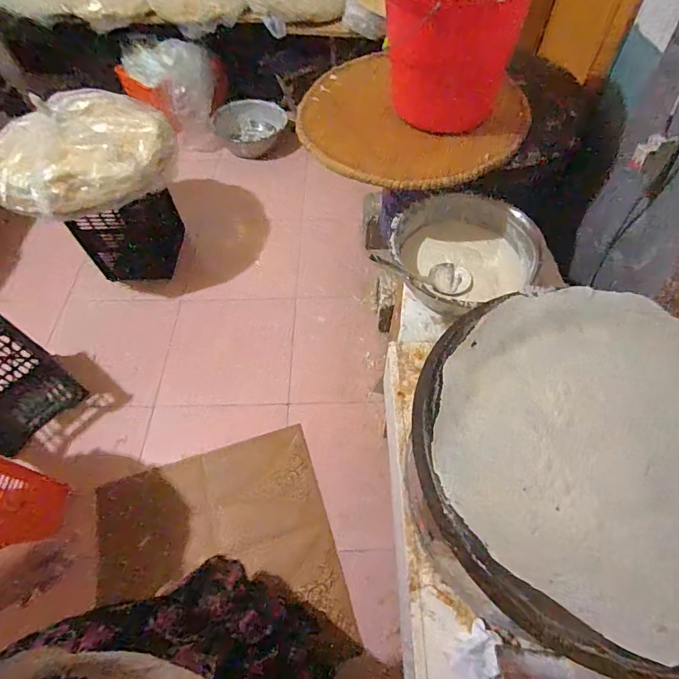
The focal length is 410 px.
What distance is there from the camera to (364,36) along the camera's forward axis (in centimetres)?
210.0

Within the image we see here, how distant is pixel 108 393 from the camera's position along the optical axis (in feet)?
5.370

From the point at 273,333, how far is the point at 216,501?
70.4cm

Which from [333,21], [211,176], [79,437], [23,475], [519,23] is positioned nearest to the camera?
[519,23]

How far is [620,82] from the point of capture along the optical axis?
3.406 ft

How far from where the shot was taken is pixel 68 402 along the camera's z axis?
1.629 metres

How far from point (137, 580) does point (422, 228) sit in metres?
1.332

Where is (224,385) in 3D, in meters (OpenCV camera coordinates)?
(-0.465, 0.189, 1.699)

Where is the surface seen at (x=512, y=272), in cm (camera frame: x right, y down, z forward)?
(45.5, -17.5, 105.1)

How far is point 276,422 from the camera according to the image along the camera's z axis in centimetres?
159.9

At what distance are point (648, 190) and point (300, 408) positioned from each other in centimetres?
127.8

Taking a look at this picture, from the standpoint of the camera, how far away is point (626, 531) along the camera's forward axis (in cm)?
49.4

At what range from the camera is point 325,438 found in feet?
5.145

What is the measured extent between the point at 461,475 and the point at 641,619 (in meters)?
0.247

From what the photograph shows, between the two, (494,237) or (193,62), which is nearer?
(494,237)

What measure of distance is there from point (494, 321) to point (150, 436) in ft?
4.621

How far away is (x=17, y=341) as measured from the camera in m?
1.563

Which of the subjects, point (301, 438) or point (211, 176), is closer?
point (301, 438)

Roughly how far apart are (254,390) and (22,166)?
1.083 meters

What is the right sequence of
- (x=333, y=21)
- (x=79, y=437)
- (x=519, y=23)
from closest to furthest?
(x=519, y=23), (x=79, y=437), (x=333, y=21)

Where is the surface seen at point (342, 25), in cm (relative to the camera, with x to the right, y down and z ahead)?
(2.2, -160.0, 210.6)

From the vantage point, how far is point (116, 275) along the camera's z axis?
180.4cm

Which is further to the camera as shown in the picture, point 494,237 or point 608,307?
point 494,237
